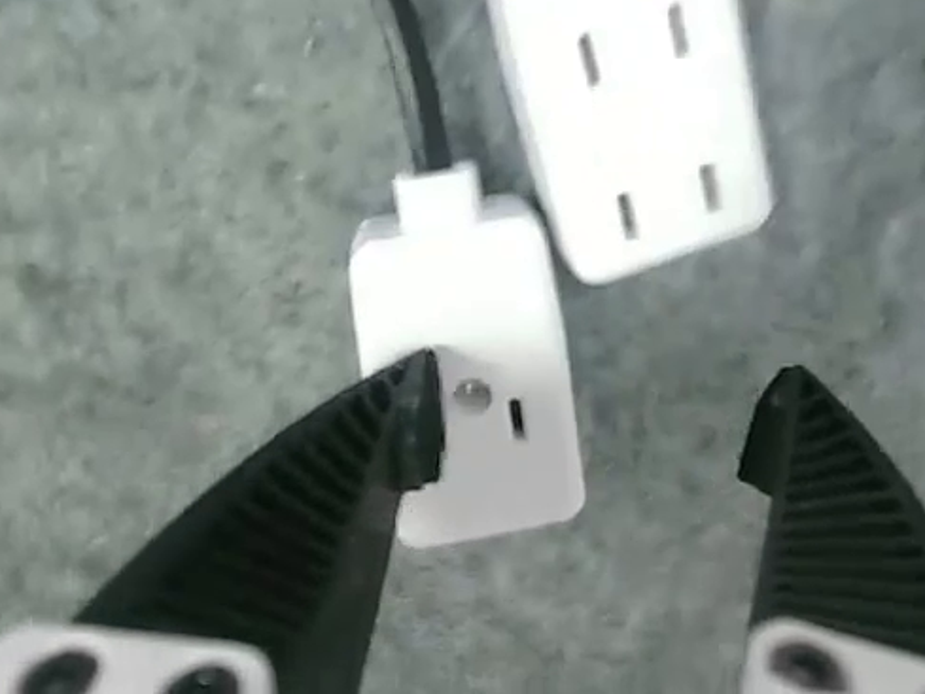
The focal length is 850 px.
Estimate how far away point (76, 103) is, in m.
0.122
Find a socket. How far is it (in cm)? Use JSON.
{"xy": [470, 373], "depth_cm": 12.3}
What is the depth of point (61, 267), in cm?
13.0
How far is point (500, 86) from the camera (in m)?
0.129
